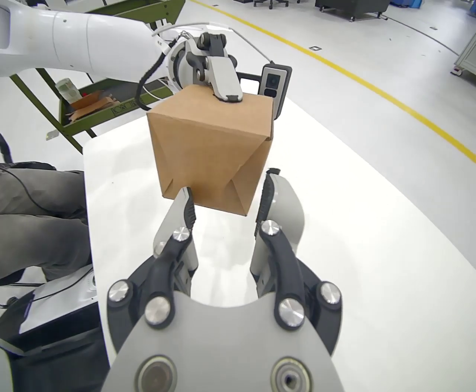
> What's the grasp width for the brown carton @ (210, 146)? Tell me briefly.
Looks like 8.3 cm.
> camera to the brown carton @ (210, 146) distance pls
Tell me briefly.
Close to 12.2 cm.
